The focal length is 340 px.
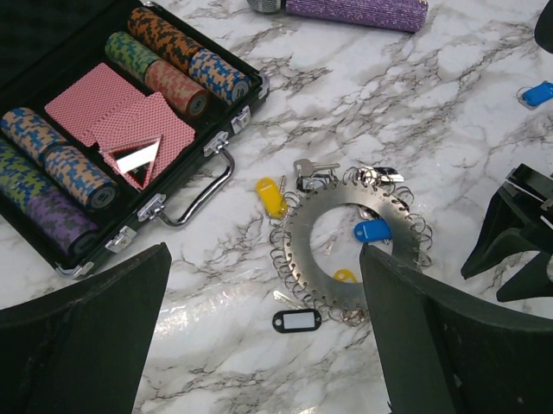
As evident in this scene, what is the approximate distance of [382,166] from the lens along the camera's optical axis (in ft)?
1.28

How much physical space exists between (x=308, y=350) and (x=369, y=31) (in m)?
0.41

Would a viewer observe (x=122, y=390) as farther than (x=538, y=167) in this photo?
No

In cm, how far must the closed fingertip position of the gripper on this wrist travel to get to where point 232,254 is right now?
21.5

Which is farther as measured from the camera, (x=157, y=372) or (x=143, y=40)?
(x=143, y=40)

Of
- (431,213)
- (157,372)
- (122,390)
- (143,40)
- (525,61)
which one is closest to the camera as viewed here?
(122,390)

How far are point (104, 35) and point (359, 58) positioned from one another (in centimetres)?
32.3

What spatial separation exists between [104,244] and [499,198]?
352 millimetres

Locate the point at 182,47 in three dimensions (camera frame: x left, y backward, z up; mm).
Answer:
(112, -392, 192)

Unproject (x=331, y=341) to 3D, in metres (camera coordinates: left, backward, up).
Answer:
(-0.051, -0.330, -0.127)

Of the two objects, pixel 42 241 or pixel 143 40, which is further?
pixel 143 40

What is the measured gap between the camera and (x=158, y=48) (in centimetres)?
40.3

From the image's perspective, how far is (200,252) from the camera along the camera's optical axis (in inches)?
14.11

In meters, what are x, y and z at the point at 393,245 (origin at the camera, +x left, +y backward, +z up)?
(-0.121, -0.355, -0.036)

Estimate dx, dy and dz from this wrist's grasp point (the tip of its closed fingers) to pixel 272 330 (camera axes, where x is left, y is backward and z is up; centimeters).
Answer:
(0.0, -18.4, -9.9)

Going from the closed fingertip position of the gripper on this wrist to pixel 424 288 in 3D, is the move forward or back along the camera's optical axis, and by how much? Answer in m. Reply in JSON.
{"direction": "back", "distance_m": 0.054}

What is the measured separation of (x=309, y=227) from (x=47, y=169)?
0.913 ft

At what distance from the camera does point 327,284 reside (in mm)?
343

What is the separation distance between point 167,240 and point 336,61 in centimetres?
31.0

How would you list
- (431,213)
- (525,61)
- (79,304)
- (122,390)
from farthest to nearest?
(525,61) > (431,213) > (122,390) > (79,304)

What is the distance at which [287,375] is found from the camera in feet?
1.05

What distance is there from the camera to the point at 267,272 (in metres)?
0.35

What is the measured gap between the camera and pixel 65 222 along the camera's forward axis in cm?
32.2

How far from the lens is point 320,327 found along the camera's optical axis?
334 mm

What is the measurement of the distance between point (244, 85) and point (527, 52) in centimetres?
38.1

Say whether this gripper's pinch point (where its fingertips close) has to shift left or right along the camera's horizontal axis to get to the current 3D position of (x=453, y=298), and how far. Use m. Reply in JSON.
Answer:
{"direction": "right", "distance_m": 0.052}

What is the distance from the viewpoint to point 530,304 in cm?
34.0
